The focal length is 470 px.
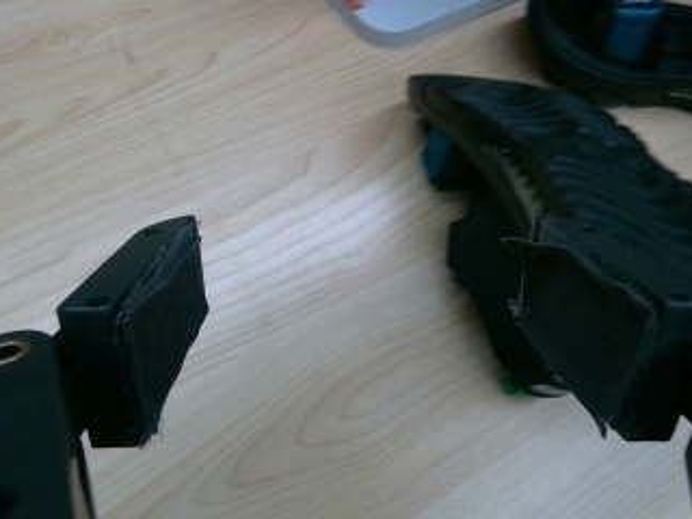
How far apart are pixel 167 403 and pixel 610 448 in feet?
0.60

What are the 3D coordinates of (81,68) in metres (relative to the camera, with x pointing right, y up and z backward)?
(-0.158, 0.115, -0.273)

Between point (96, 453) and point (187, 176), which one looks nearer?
point (96, 453)

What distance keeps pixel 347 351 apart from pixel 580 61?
0.689 feet

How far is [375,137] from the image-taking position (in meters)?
0.26

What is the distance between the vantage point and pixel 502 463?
19.0 cm

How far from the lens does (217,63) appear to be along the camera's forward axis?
28.2 cm

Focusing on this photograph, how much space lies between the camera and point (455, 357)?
0.21 meters

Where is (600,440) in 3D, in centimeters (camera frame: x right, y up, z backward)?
(10.6, -7.5, -19.7)

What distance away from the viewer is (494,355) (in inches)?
8.30

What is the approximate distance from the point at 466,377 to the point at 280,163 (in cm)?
14.3

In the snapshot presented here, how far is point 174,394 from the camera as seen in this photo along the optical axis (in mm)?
193

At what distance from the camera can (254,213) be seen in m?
0.24

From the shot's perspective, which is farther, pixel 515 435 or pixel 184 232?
pixel 515 435

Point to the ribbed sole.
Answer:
(632, 204)

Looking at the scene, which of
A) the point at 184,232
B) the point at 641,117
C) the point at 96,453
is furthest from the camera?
the point at 641,117

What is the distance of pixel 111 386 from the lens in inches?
2.90

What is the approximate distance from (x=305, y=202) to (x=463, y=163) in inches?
3.21
